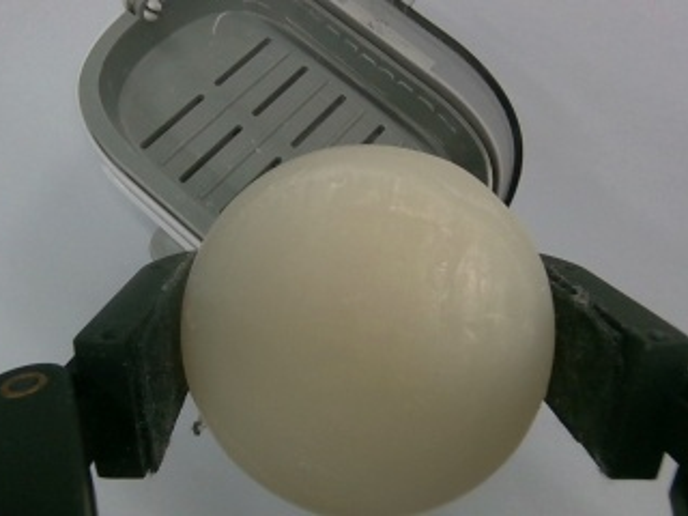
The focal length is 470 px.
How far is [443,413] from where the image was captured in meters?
0.07

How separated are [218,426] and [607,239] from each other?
15.0 cm

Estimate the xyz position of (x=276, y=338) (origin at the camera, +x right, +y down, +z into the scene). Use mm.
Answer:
(-11, 13, 75)

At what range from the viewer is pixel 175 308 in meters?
0.08

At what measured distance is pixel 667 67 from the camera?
17.5cm

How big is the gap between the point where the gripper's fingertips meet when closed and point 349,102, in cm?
8.2

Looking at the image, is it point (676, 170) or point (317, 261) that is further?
point (676, 170)

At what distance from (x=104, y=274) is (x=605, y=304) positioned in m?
0.17

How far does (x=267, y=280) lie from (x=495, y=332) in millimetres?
37

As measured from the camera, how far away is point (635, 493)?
0.16 m

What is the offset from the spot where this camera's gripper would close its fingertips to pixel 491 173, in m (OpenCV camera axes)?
(0.047, -0.036, 0.051)

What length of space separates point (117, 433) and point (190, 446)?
116 mm

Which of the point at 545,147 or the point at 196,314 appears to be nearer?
the point at 196,314

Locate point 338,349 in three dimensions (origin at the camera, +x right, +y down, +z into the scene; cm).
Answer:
(-0.1, 1.4, 7.3)

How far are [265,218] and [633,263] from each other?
5.79 inches

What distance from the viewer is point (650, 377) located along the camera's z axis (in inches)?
2.67

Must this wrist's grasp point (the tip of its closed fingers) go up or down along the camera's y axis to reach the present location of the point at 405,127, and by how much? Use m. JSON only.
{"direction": "up", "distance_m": 0.053}

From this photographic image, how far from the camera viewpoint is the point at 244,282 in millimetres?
77

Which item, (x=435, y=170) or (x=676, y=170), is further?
(x=676, y=170)

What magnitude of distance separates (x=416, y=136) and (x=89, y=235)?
13.2cm

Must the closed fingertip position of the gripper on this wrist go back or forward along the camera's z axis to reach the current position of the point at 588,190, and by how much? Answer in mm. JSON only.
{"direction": "forward", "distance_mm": 59}

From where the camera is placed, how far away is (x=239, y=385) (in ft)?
0.25

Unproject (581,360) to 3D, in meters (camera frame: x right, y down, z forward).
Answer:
(0.039, 0.017, 0.078)

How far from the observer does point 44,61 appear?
18.8 centimetres

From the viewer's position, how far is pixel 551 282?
0.09 m
